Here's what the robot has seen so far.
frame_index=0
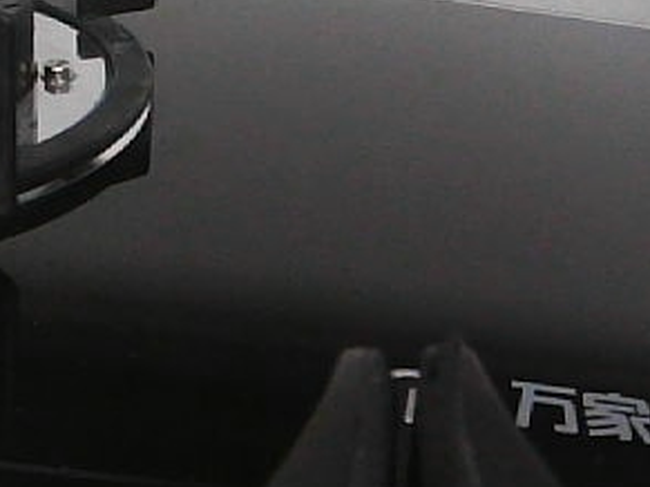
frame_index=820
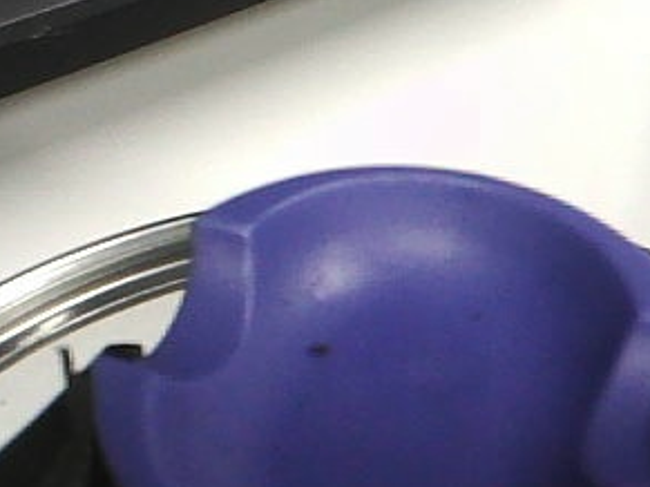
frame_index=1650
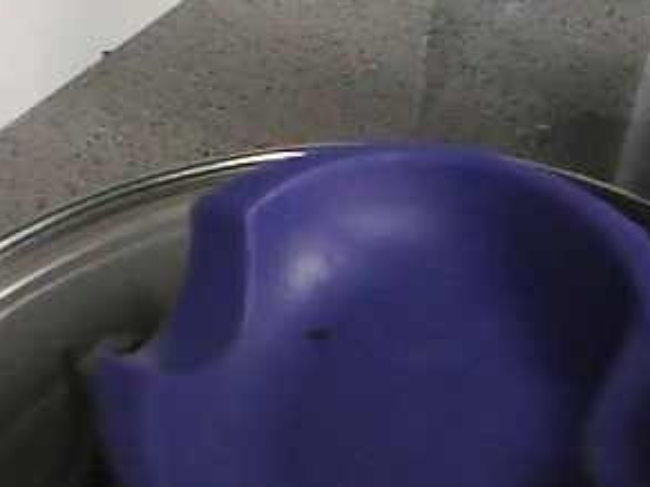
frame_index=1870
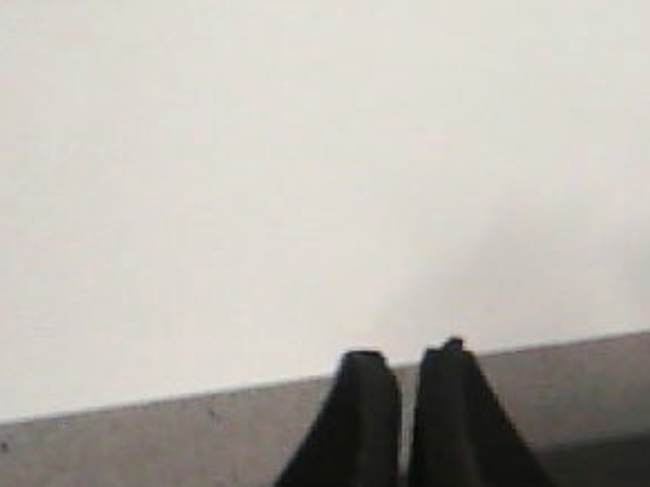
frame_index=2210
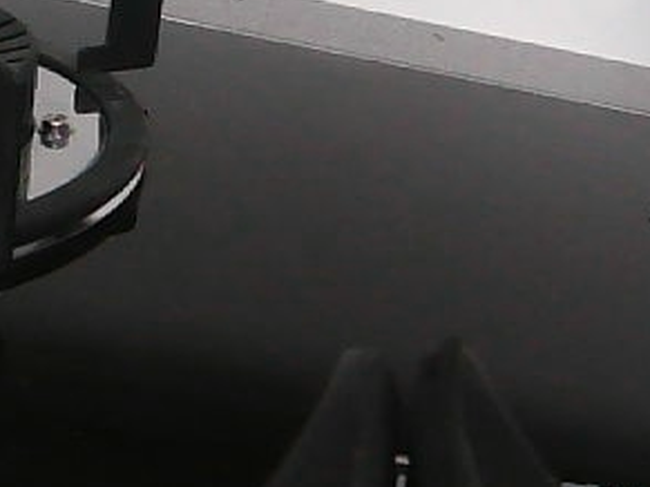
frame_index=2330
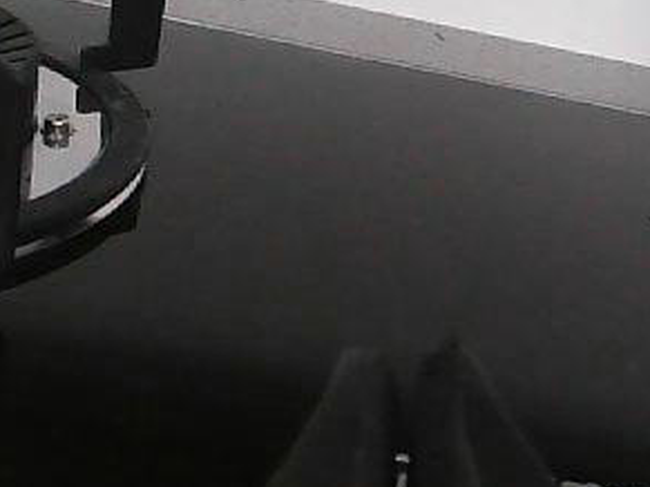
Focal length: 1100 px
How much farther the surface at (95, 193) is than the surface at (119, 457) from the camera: 8.3 centimeters.
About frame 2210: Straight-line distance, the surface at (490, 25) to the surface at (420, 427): 48.3 centimeters.
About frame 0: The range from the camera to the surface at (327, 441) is 9.4 centimeters.
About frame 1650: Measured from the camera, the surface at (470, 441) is 10.4 centimeters away.
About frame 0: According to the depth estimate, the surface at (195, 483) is 22.6 centimeters from the camera.
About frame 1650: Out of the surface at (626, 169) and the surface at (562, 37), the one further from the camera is the surface at (562, 37).
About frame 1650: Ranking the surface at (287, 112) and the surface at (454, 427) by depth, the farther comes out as the surface at (287, 112).
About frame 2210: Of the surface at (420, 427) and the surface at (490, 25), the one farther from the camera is the surface at (490, 25).
